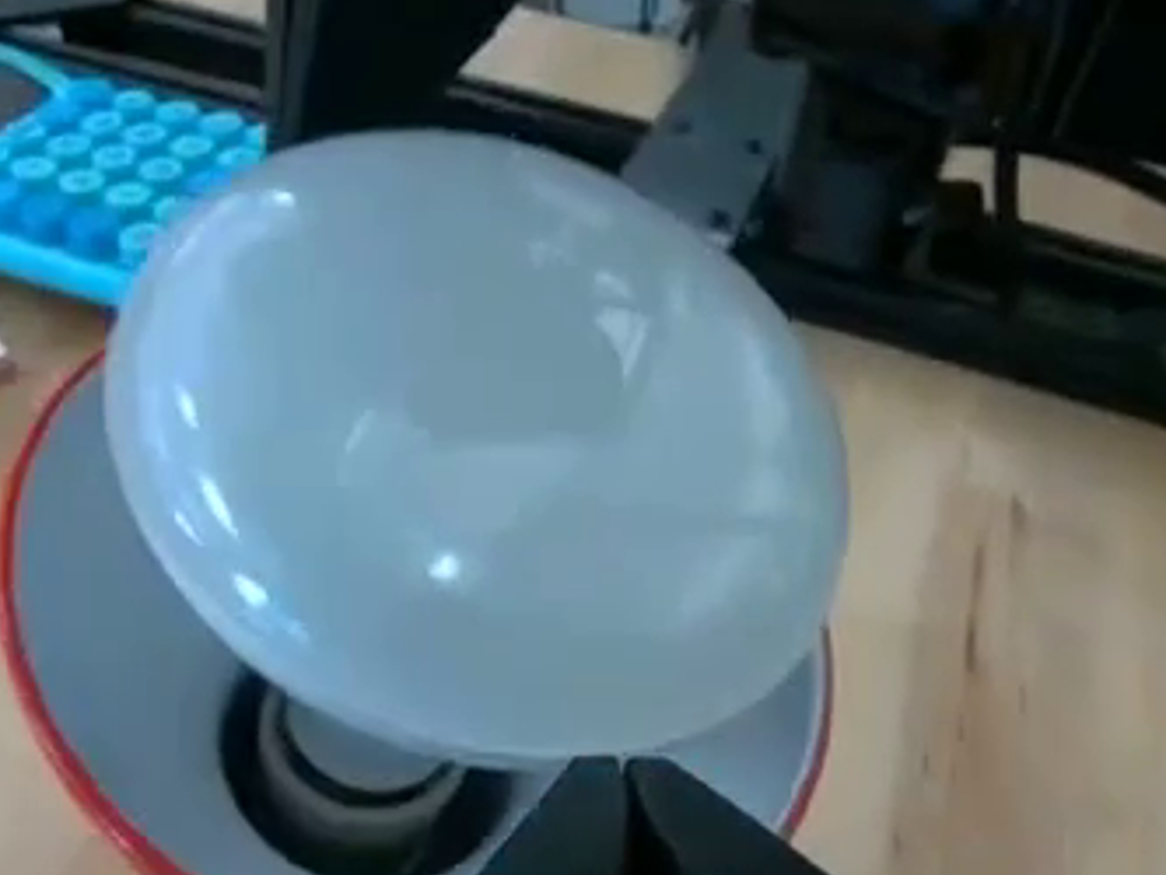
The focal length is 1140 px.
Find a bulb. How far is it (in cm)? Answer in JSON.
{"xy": [477, 442], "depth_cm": 12.4}
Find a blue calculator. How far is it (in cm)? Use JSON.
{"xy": [26, 166], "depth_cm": 39.6}
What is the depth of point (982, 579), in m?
0.349
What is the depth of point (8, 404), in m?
0.364
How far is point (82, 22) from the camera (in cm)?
48.7
